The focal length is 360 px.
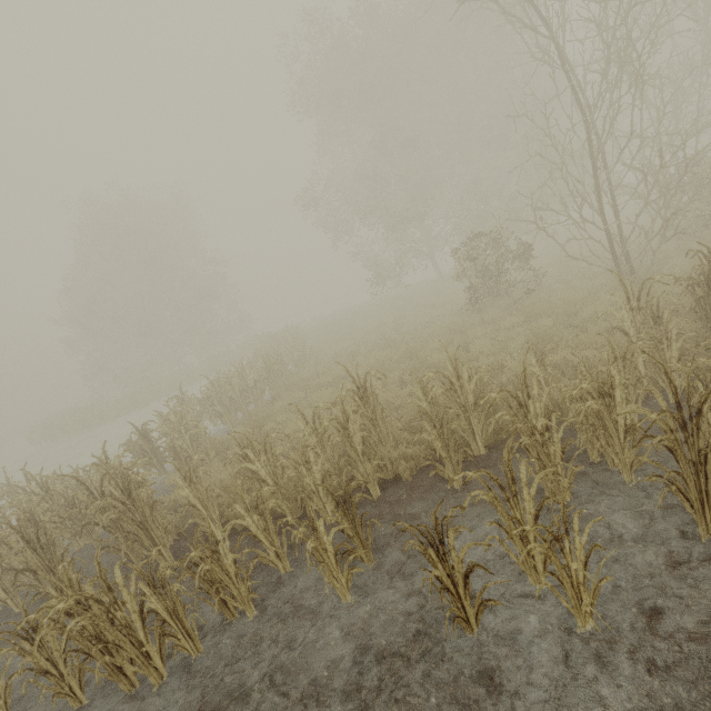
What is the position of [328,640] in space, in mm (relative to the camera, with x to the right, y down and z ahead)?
(-286, 2995, 3736)

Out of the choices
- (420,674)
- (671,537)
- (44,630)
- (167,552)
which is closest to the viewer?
(420,674)

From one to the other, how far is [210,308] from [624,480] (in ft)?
106

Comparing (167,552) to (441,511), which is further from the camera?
(167,552)

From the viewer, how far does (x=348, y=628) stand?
12.4 feet

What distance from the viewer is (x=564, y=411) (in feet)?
18.8

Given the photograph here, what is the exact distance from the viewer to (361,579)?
169 inches

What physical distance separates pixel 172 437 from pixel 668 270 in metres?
14.1

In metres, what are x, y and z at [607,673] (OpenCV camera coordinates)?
(1.89, 2.39, 2.67)

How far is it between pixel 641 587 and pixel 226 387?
39.6 feet

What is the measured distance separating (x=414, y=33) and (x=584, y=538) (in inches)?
1016

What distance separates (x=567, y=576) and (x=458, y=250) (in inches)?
492

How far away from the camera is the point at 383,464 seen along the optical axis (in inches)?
245

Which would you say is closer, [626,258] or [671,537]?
[671,537]

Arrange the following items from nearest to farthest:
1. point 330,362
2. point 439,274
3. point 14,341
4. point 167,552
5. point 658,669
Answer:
point 658,669 → point 167,552 → point 330,362 → point 439,274 → point 14,341

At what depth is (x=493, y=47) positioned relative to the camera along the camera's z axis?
19.3 meters

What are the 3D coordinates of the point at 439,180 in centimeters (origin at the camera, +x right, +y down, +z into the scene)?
(531, -1107, 2250)

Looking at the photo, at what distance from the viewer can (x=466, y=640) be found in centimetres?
324

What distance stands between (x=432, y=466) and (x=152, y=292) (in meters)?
27.6

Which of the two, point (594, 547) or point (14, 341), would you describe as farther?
point (14, 341)

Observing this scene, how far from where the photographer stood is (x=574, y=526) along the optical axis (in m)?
2.74

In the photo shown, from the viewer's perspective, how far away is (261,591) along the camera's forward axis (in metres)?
4.72
